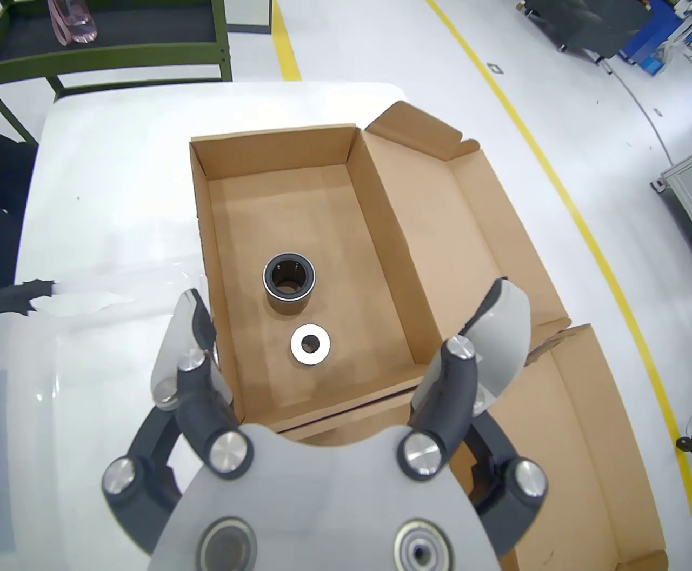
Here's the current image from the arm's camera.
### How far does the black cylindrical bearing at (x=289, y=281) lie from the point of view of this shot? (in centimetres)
29.9 cm

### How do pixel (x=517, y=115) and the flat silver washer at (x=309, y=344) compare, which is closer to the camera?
the flat silver washer at (x=309, y=344)

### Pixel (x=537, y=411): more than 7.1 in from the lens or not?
yes

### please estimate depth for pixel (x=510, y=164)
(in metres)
1.295 m

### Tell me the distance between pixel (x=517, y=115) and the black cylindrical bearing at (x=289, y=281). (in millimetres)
1880 mm

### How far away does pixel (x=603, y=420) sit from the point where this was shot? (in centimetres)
29.7 cm

